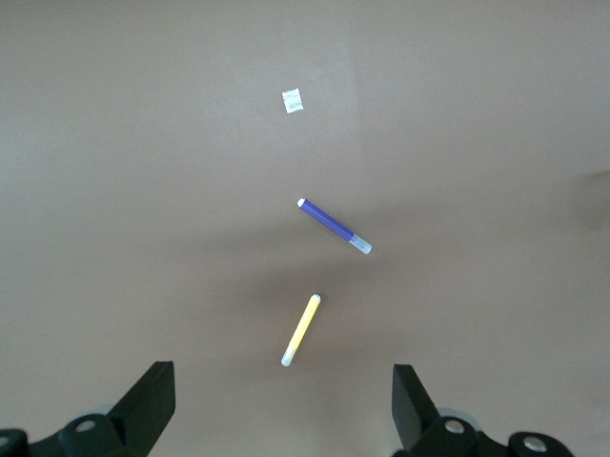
The dark purple pen at 334,225 — how much sideways and how much up or down to line up? Answer: Aligning the claw with the dark purple pen at 334,225 in the tool frame takes 4.9 cm to the right and 3.9 cm up.
Estimate the distance from the camera to the small pale scrap at 292,101. Answer: The photo places the small pale scrap at 292,101 at a depth of 52.5 cm.
What distance is the yellow pen at 301,329 from the robot's fingertips? Answer: Measured from the fingertips, the yellow pen at 301,329 is 43.8 cm away.
To get the small pale scrap at 292,101 straight ahead of the gripper, up or down in its camera view? Answer: From the wrist cam's viewpoint, getting the tool on the small pale scrap at 292,101 means going up.
What is the projected distance from the fingertips to the dark purple pen at 334,225 along the approach direction? Answer: Only counting the approach direction, the dark purple pen at 334,225 is forward of the fingertip plane by 40.0 cm.
